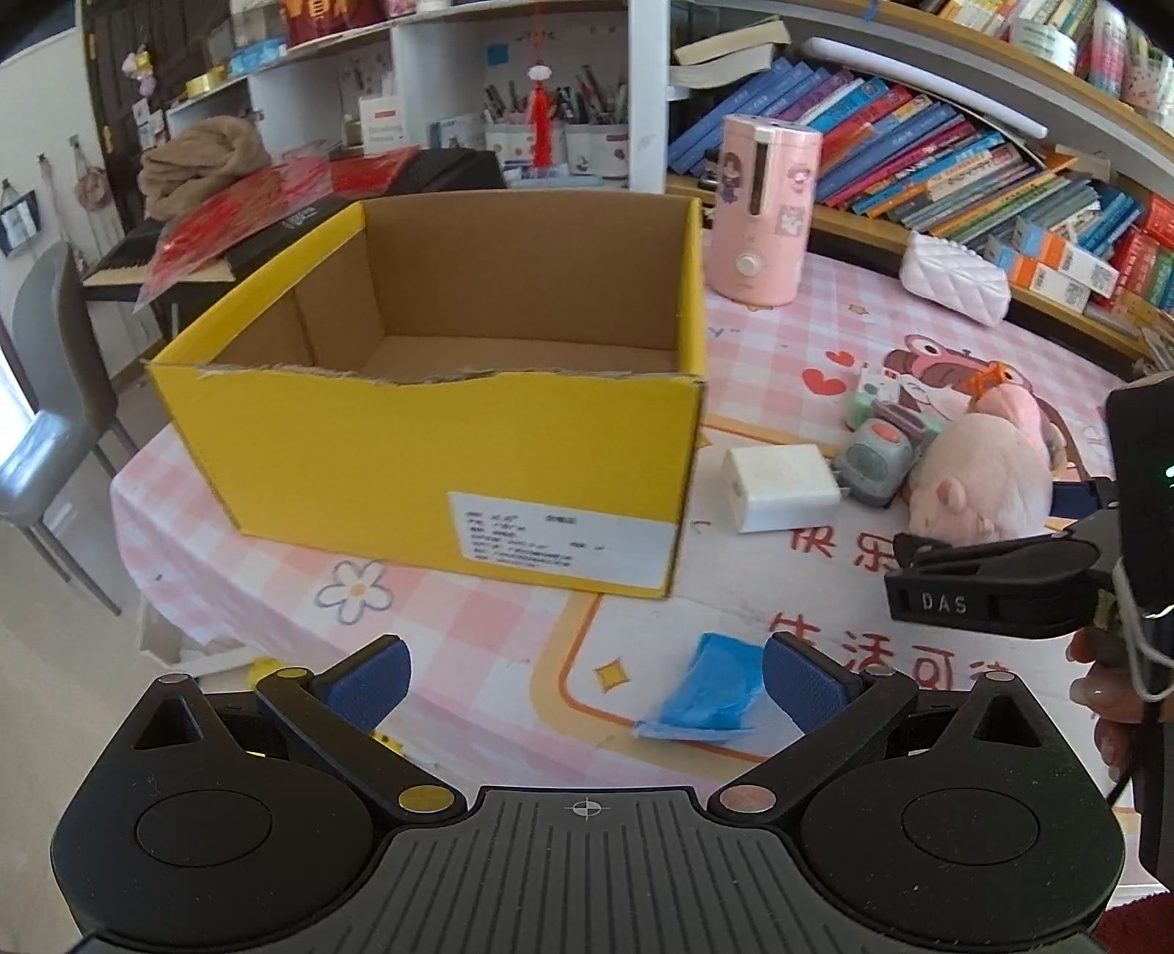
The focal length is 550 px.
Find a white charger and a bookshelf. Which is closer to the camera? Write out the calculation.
White charger: pixel (782, 489), depth ~ 25.3 cm
Bookshelf: pixel (954, 169), depth ~ 45.5 cm
Depths: 25.3 < 45.5
Answer: white charger
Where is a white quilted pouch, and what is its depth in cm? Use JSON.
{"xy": [954, 279], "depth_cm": 42.9}
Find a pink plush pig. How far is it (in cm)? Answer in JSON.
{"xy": [976, 474], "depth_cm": 19.7}
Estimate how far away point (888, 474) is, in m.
0.26
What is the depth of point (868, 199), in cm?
53.7
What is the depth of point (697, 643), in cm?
22.6
